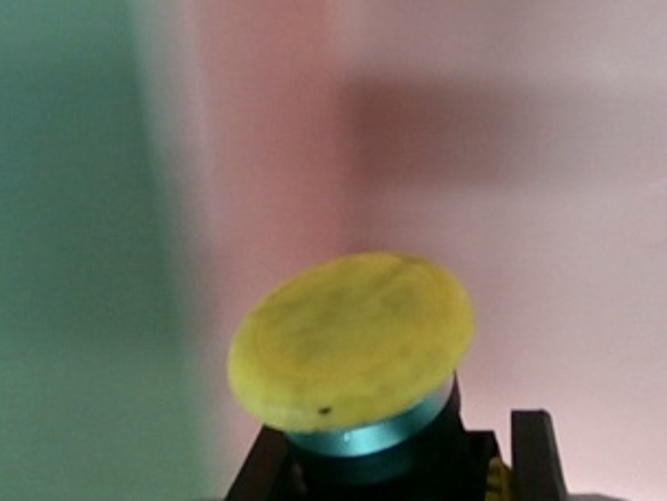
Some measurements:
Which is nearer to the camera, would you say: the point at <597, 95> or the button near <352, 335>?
Looks like the button near <352, 335>.
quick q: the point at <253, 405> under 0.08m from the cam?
nope
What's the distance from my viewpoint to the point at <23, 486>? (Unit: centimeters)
The camera is 46cm from the point at <23, 486>.
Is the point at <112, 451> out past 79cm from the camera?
nope
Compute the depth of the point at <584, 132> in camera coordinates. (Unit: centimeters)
Roughly 27cm from the viewpoint.
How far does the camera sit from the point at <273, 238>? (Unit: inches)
11in or so.
